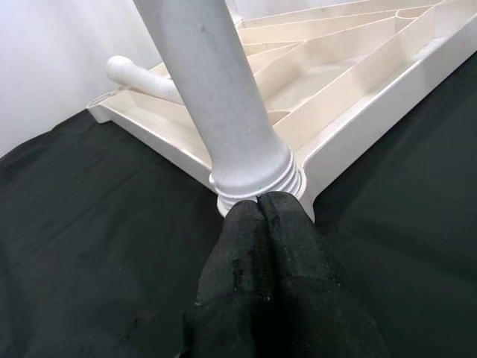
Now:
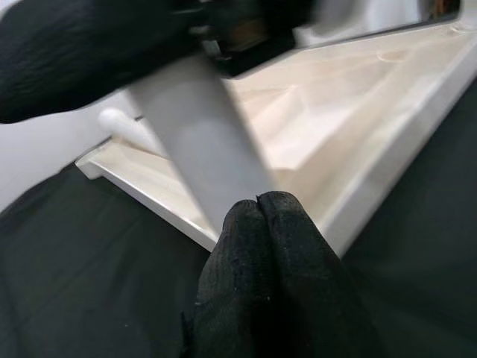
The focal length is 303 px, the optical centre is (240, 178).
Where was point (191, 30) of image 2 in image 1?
moved
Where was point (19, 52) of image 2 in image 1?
moved
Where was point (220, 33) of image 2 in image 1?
out of view
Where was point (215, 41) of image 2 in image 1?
out of view
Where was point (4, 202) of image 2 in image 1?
out of view
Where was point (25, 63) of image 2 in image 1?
moved
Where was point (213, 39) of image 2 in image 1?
out of view
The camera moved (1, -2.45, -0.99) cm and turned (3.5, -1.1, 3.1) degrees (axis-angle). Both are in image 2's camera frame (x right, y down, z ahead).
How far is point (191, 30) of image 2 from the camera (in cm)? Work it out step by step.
In image 1: it moved, so can't triangulate
Depth ≈ 9.7 cm
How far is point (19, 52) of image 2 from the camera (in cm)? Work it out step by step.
In image 1: it moved, so can't triangulate
Depth ≈ 8.1 cm
